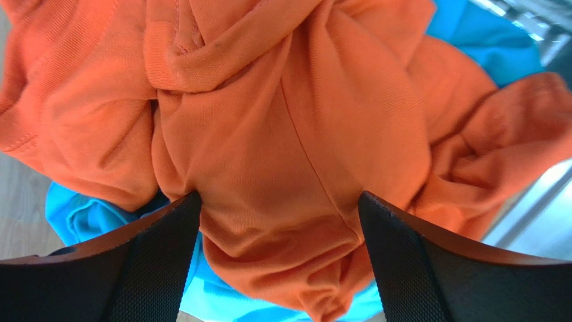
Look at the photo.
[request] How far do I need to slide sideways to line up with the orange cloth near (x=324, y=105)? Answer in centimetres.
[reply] 2.0 right
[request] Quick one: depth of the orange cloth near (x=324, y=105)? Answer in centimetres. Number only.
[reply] 13.4
